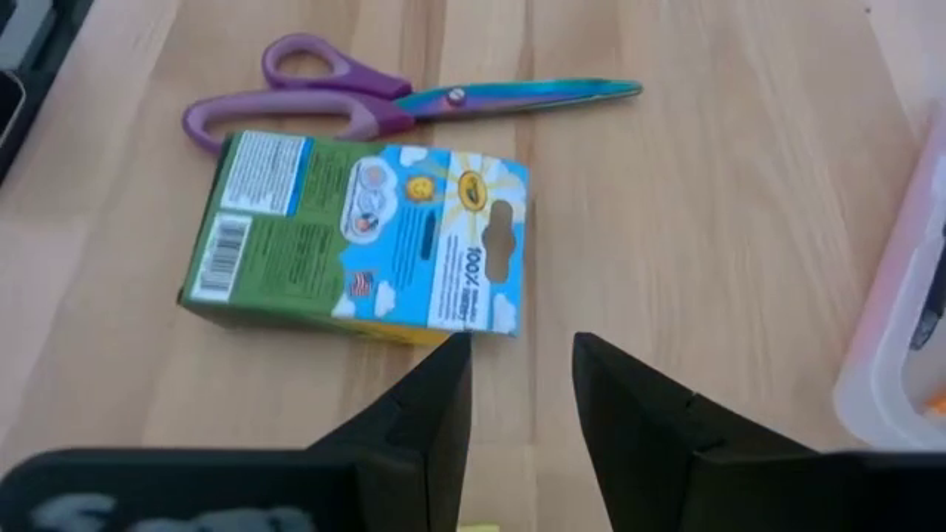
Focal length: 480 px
**Question:** how far left right up down to get on the green-yellow crayon box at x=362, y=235
I need it in centimetres. Roughly is fine. Say it as you would aloud.
**Answer:** Left by five centimetres / up by one centimetre

**Question:** Advance the TCP 4.3 centimetres along its approach direction: would it remain short of the green-yellow crayon box? Answer yes or no.
**Answer:** Yes

